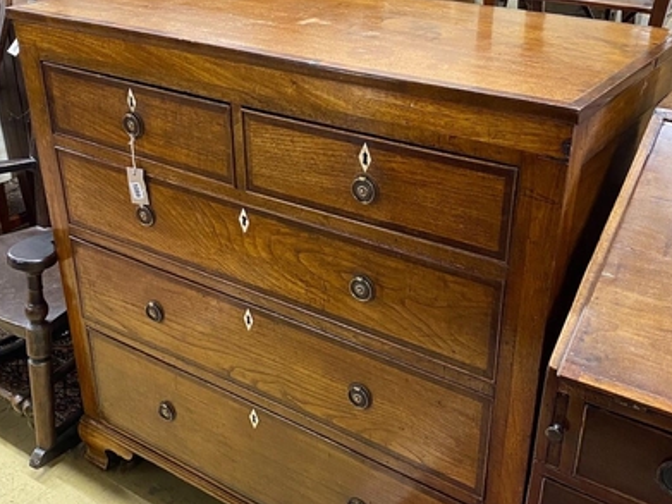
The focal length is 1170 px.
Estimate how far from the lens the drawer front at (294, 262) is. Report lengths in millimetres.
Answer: 1801 mm
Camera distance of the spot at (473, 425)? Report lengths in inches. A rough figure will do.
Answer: 68 in
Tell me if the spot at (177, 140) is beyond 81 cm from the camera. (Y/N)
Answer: Y
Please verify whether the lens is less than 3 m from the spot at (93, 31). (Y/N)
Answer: Y
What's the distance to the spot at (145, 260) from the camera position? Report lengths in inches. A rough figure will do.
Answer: 80 in
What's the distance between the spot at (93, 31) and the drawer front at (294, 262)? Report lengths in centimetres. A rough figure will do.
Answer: 49 cm
